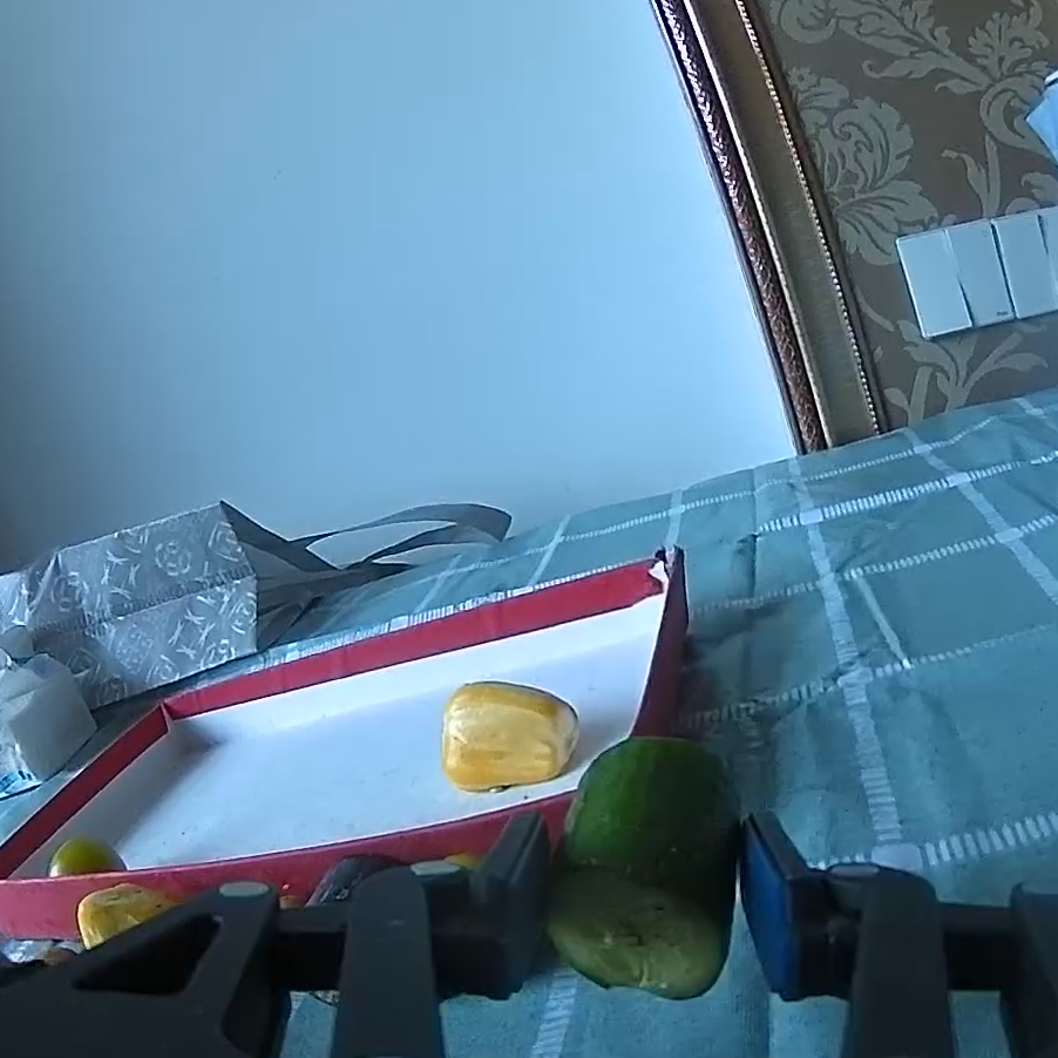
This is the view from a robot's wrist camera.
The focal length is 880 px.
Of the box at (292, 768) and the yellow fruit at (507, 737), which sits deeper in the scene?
the box
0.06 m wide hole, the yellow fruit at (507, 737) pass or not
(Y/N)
Y.
